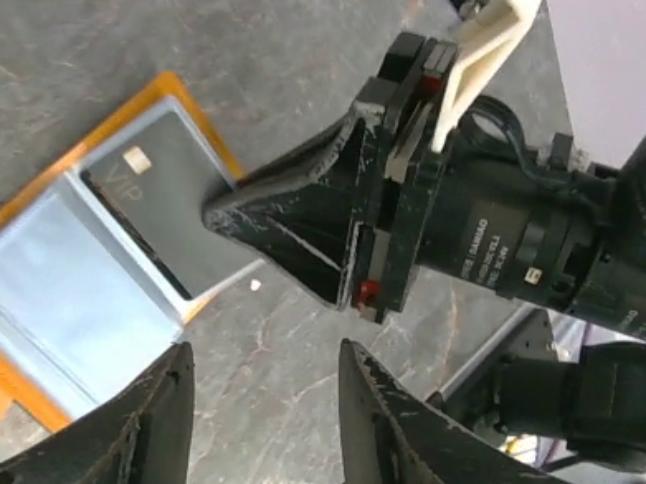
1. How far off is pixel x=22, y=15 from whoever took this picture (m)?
Maybe 0.281m.
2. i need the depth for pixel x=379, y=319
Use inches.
Close to 10.4in.
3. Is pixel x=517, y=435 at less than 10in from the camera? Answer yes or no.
No.
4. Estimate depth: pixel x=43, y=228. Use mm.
Pixel x=43, y=228 sits about 275mm away.
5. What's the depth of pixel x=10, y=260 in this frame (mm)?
I'd estimate 263mm.
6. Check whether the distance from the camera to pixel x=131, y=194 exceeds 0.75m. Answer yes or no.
No.
